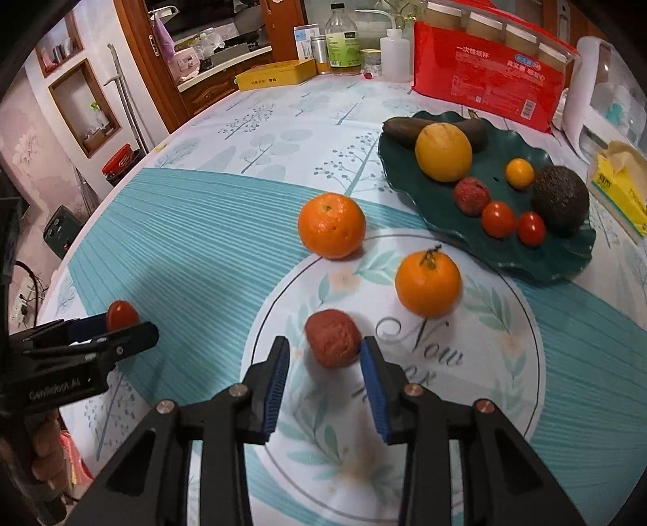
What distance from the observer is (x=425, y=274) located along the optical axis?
12.2 centimetres

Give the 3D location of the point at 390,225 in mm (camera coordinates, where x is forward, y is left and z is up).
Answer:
(180, -50, 40)

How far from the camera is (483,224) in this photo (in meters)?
0.155

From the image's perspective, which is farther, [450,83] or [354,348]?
[450,83]

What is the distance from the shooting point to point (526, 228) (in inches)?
5.49

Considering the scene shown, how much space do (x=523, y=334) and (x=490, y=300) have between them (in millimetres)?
35

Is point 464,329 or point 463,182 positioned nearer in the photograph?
point 464,329

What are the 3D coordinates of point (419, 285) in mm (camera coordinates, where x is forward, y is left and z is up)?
(123, -50, -4)

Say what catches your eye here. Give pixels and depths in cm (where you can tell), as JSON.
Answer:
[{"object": "dark green leaf plate", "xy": [562, 259]}, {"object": "white appliance", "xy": [586, 89]}, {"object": "yellow box", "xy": [275, 75], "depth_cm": 40.6}, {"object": "red box", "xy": [485, 93]}, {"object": "yellow tissue pack", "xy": [619, 186]}, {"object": "brownish-red lychee", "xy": [333, 338], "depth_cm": 12.0}]

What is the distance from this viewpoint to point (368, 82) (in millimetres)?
376

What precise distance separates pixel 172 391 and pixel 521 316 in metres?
0.248

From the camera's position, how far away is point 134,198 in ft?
0.904

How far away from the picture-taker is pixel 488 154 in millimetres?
209

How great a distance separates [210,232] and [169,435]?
0.610 feet

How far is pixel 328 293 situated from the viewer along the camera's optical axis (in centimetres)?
15.9

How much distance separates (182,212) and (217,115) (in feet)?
0.990

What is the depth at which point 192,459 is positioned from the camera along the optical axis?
0.111 metres

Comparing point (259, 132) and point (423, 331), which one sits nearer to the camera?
point (423, 331)
